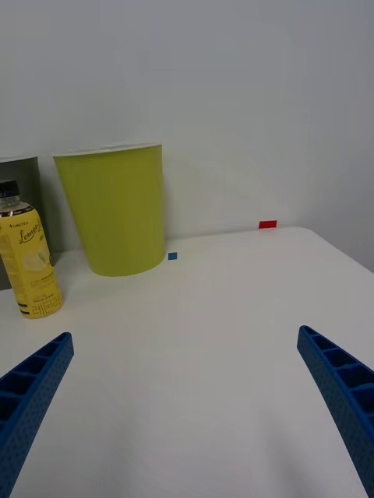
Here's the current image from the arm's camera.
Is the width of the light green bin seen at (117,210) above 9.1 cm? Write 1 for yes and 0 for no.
1
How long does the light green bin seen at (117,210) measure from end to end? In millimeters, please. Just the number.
231
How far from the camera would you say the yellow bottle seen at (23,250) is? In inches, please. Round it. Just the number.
17
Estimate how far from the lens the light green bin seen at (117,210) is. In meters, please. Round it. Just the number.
0.53
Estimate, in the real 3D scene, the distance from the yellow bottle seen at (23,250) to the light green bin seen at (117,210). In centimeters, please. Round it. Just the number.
16
